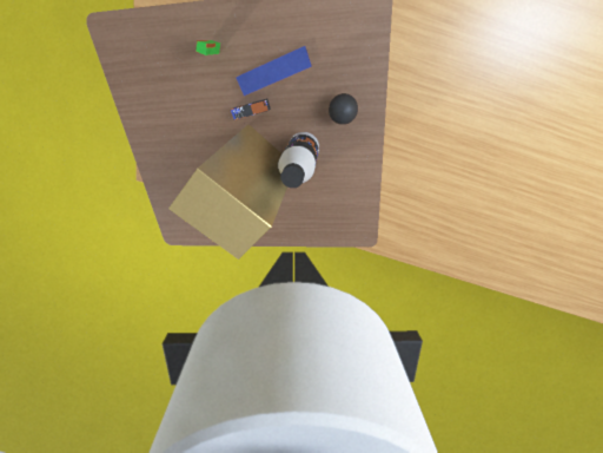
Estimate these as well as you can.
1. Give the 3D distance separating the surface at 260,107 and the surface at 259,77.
0.042 m.
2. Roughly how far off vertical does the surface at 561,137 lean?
90 degrees.
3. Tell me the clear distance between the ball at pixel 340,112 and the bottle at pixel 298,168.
0.042 m.
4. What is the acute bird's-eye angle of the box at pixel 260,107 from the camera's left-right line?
15 degrees.
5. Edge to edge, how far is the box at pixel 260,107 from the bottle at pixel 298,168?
0.053 m.
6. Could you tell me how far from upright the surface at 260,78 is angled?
90 degrees.
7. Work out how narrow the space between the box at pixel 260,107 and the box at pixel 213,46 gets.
0.075 m.
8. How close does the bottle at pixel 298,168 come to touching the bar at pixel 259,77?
0.081 m.
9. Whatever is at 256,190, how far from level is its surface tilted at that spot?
90 degrees.
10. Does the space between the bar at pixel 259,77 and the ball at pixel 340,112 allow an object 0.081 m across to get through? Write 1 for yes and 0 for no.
0
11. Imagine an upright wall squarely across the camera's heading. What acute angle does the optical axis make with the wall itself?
32 degrees.
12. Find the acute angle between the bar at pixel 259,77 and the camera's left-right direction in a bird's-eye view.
21 degrees.
